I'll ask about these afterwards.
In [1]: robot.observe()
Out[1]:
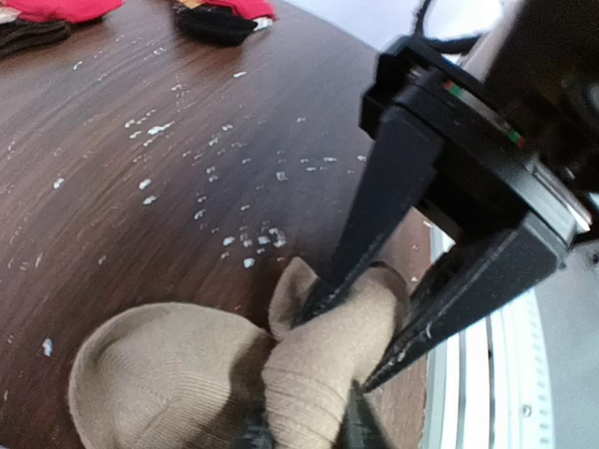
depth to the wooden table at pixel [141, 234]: 11.7 cm
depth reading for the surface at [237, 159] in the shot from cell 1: 16.7 cm
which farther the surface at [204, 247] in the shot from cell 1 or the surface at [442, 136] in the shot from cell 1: the surface at [204, 247] in the shot from cell 1
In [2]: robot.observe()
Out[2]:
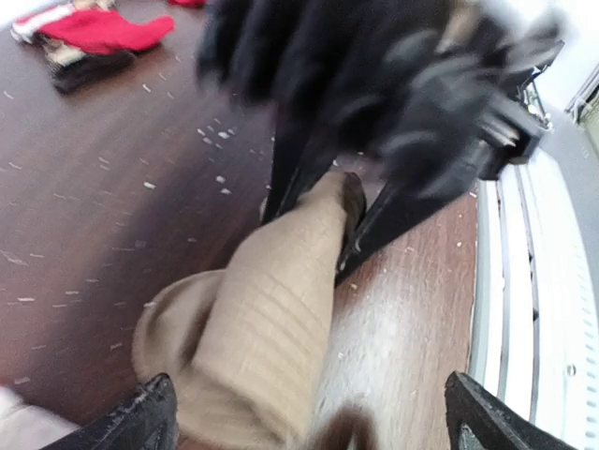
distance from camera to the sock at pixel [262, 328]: 8.7 cm
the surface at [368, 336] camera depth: 14.2 cm
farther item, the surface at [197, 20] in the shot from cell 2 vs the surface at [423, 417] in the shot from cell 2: the surface at [197, 20] in the shot from cell 2
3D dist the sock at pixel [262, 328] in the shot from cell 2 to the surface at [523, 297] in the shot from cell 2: 18.3 cm
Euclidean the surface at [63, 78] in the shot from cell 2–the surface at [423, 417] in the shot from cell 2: 34.3 cm
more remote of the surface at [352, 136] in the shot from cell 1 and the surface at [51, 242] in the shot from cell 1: the surface at [352, 136] in the shot from cell 1
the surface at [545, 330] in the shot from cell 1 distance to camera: 21.5 cm
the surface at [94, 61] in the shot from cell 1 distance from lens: 16.2 cm
